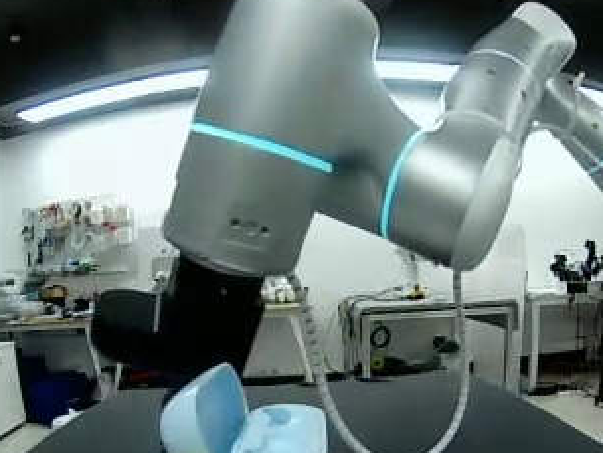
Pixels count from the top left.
So how far away from us is the surface at x=295, y=206 in this picture in centimeters? -> About 25 cm.
The surface at x=2, y=388 nearer to the lens than the surface at x=76, y=165? -> Yes.
camera to the surface at x=87, y=181 distance pls
(Unit: centimeters) -> About 327 cm.
How far is the surface at x=12, y=107 from where the picture was taken in centimeters? -> About 298 cm.
please estimate depth for the surface at x=30, y=192
(Unit: centimeters) -> About 326 cm.
how far between the surface at x=87, y=181 and the surface at x=12, y=107
(Unit: centimeters) -> About 105 cm.
Camera-to-surface at x=93, y=86 range in centimeters? -> About 299 cm.
